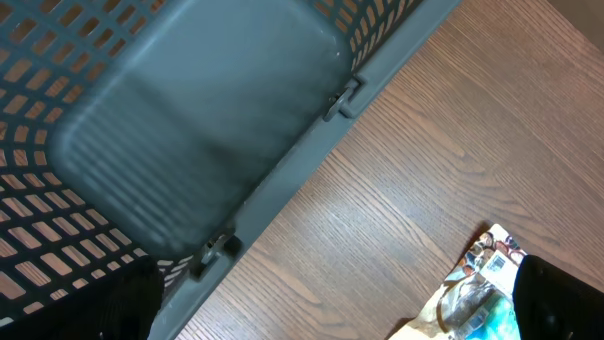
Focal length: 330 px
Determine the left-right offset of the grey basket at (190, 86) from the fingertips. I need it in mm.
left 161 millimeters
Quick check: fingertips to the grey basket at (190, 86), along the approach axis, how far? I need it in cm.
32.5 centimeters
